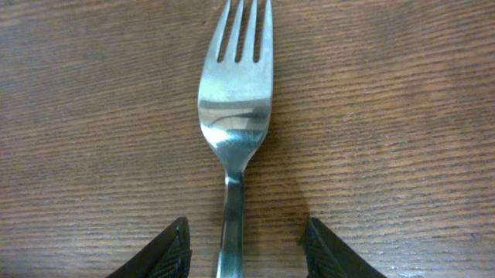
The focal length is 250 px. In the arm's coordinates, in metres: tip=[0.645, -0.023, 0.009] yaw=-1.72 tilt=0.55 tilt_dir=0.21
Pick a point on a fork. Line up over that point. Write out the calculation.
Fork: pixel (236, 83)
Going straight down, the gripper lands at: (248, 225)
Offset right in the image ≈ -0.003 m
Offset up in the image ≈ 0.055 m
Image right, in the arm's axes = (cos(yaw), sin(yaw)) = (cos(-1.72), sin(-1.72)) = (-0.149, -0.989)
Image up, in the arm's axes = (-sin(yaw), cos(yaw)) = (0.989, -0.149)
Move = offset right · image right + offset up · image up = -0.003 · (-0.149, -0.989) + 0.055 · (0.989, -0.149) = (0.055, -0.005) m
Goal = tip + move = (0.645, -0.023) + (0.055, -0.005) = (0.700, -0.028) m
Distance to move = √(0.055² + (-0.005)²) = 0.055 m
Lined up before the move (within 0.02 m)? 0.055 ≥ 0.02, so no
